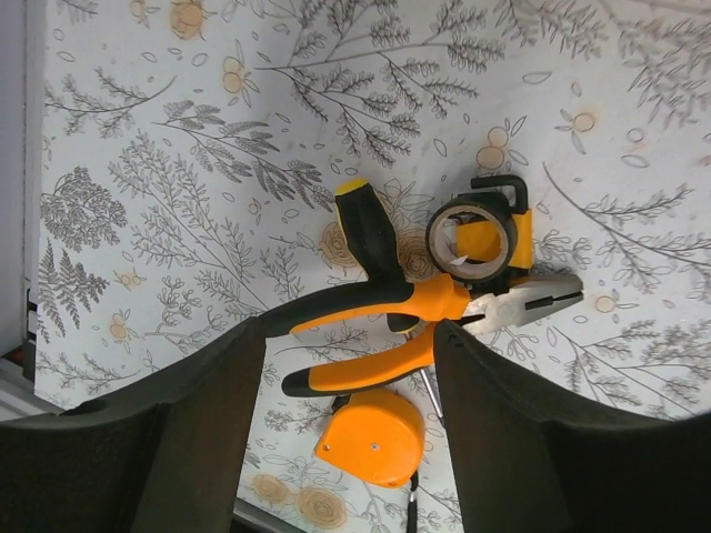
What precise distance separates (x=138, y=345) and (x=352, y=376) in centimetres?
17.0

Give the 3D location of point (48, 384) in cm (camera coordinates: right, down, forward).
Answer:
(-24.8, 9.0, 34.2)

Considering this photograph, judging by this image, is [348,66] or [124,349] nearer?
[348,66]

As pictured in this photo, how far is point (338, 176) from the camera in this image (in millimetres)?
227

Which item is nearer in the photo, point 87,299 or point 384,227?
point 384,227

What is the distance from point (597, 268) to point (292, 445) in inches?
8.73

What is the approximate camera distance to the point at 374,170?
22.1 cm

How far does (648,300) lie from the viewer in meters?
0.208

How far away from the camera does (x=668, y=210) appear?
193 millimetres

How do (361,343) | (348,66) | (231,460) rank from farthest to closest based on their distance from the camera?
(361,343)
(348,66)
(231,460)

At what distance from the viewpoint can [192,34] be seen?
222mm

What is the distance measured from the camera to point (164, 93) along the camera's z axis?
236 mm

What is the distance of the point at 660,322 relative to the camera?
0.210 metres

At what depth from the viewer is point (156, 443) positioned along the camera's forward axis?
0.226 ft

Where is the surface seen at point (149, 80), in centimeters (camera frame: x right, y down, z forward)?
(-11.5, -10.6, 23.6)

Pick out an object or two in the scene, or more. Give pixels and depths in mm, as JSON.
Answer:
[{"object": "pliers", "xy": [378, 305], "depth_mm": 203}]

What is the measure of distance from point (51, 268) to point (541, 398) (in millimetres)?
333

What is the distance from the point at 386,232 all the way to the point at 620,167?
110mm
